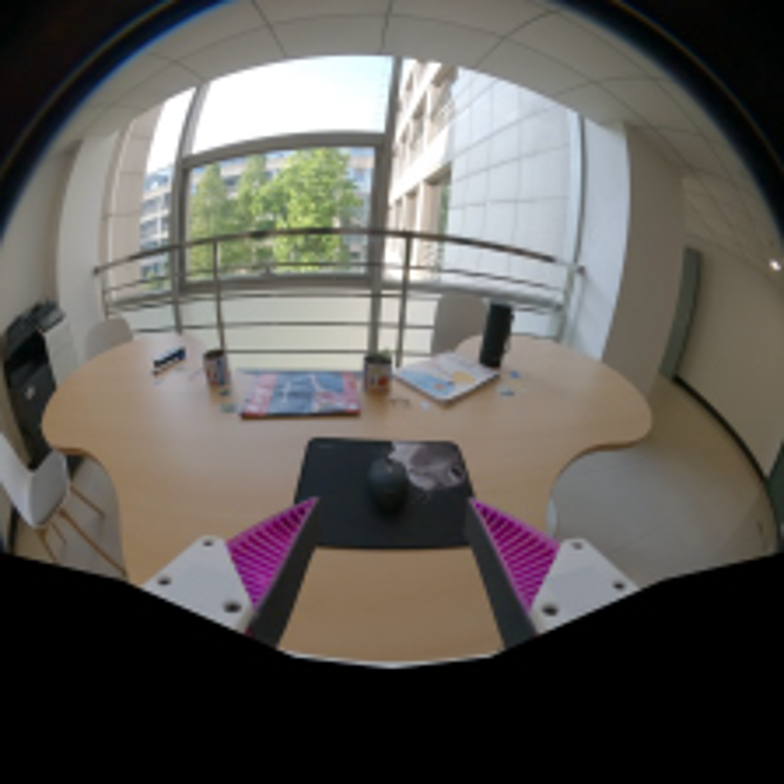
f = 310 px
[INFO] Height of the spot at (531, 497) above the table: 0 mm
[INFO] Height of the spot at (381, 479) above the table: 35 mm
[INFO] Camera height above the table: 388 mm
